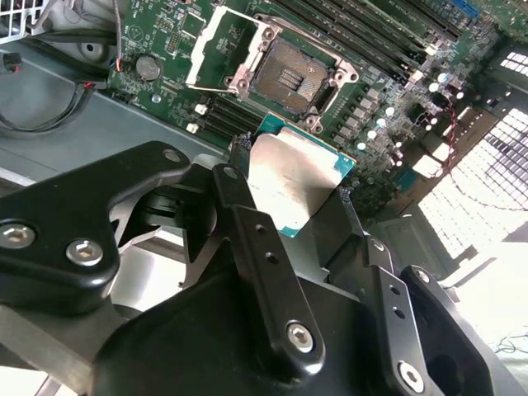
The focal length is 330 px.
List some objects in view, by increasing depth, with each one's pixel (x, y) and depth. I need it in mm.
- black cable: [74, 109]; 240 mm
- black memory slot: [332, 19]; 258 mm
- black memory slot: [454, 35]; 260 mm
- black memory slot: [366, 34]; 265 mm
- black memory slot: [414, 49]; 268 mm
- black memory slot: [348, 44]; 270 mm
- black cable: [73, 35]; 281 mm
- metal CPU socket: [287, 77]; 285 mm
- green motherboard: [366, 79]; 287 mm

